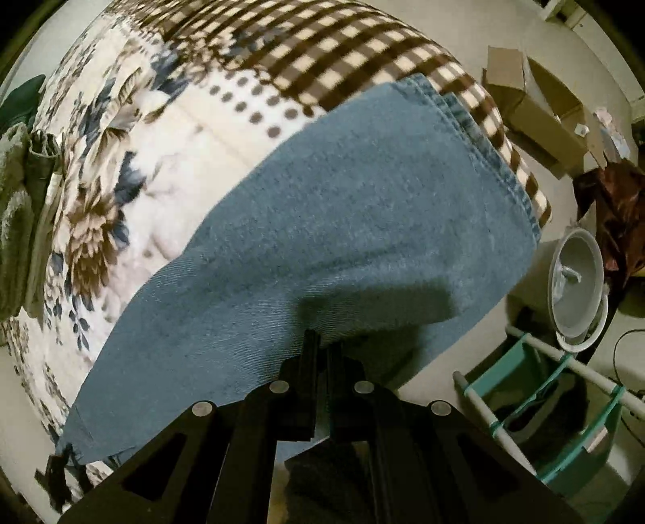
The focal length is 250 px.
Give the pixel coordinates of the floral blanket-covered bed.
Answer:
(121,169)

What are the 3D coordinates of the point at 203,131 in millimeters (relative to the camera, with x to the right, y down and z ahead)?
(-104, -123, 171)

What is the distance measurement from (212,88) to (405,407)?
10.66 inches

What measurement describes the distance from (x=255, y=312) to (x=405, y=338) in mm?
87

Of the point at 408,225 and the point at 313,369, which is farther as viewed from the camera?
the point at 408,225

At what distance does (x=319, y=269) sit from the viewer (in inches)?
5.32

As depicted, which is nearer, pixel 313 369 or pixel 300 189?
pixel 313 369

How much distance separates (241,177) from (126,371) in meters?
0.188

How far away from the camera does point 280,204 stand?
0.136 meters

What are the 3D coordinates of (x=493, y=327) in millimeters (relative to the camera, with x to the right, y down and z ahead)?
(457, 148, 539)

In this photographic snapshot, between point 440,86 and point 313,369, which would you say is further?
point 440,86

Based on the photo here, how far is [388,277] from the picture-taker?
0.433ft

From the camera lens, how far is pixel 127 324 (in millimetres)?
143

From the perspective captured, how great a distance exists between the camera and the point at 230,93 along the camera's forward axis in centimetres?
16.5

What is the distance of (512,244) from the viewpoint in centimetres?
15.0

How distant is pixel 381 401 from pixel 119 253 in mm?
262

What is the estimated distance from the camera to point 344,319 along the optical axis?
0.417 feet

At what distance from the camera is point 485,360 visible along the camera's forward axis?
1.808 ft
